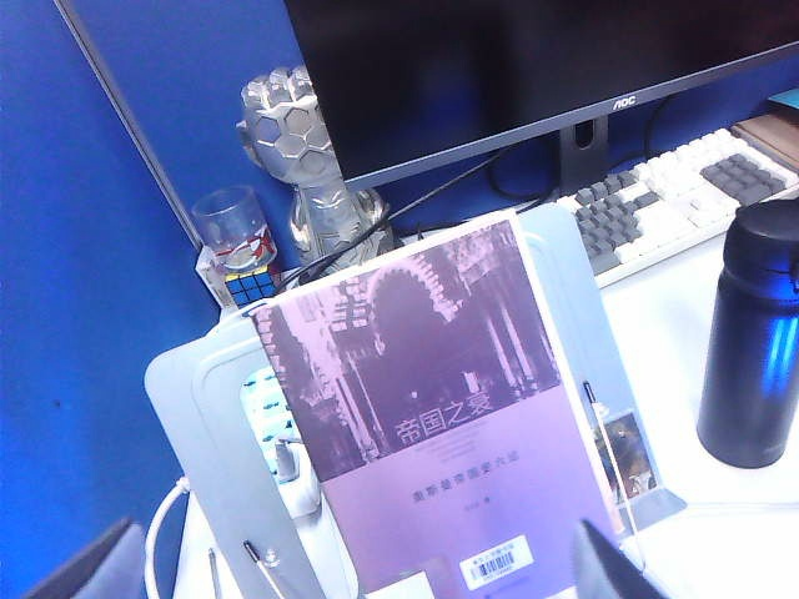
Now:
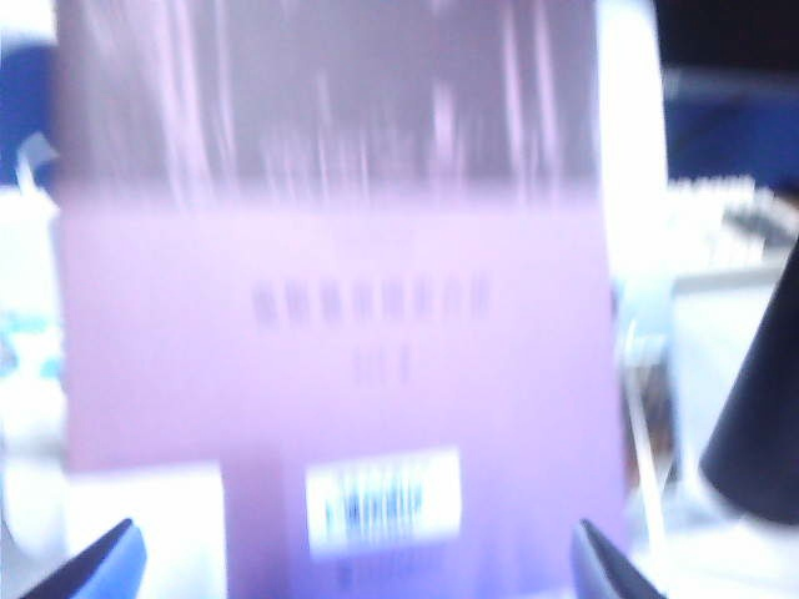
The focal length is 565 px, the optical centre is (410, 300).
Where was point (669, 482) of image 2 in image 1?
[652, 484]
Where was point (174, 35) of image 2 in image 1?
[348, 402]
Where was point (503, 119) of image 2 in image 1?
[502, 374]
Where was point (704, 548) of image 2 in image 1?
[700, 493]
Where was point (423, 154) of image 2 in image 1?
[469, 405]
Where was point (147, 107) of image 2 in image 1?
[347, 436]
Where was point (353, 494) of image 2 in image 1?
[481, 563]
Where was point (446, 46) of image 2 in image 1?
[465, 353]
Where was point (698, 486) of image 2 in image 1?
[696, 446]
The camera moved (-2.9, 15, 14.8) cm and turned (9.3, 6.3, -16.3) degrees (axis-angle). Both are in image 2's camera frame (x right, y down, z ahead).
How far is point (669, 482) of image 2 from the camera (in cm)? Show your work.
Same point in image 1: (652, 484)
Lens distortion: small
With the camera's turn undone = (652, 484) rotated by (-9.3, -6.3, 16.3) degrees = (522, 638)
Disparity in y = 638 - 482 = 156 px
Pixels from centre = 638 - 300 = 338 px
Depth = (focal length * move down - pixels from centre * move ahead) / disparity = (565 * 15 - 338 * 14.8) / 156 = (8475 - 5002.4) / 156 = 3472.6 / 156 = 22.3 cm
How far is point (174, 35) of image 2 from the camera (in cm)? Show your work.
Same point in image 1: (348, 402)
Lens distortion: small
With the camera's turn undone = (348, 402) rotated by (-9.3, -6.3, 16.3) degrees = (239, 470)
Disparity in y = 470 - 35 = 435 px
Pixels from centre = 470 - 300 = 170 px
Depth = (focal length * move down - pixels from centre * move ahead) / disparity = (565 * 15 - 170 * 14.8) / 435 = (8475 - 2516) / 435 = 5959 / 435 = 13.7 cm
